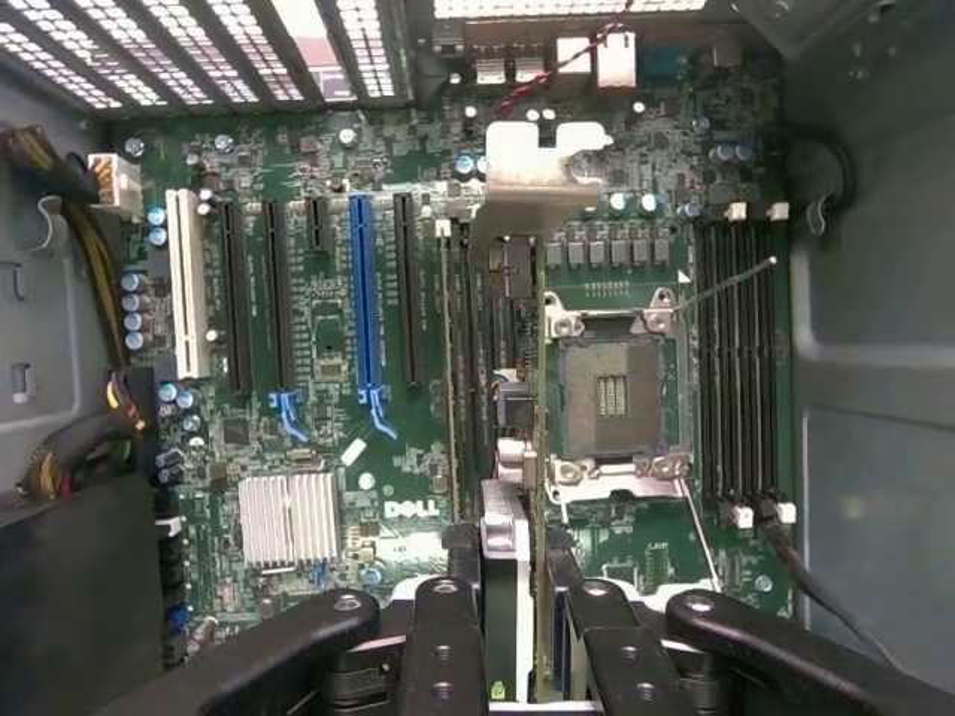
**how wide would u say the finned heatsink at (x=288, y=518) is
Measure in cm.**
4.5 cm

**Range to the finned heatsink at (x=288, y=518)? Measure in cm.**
27.6 cm

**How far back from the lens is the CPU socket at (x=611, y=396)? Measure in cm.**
28.6 cm

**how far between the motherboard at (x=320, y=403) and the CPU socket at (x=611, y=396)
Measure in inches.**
5.5 in

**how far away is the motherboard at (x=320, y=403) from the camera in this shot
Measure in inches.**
11.1 in

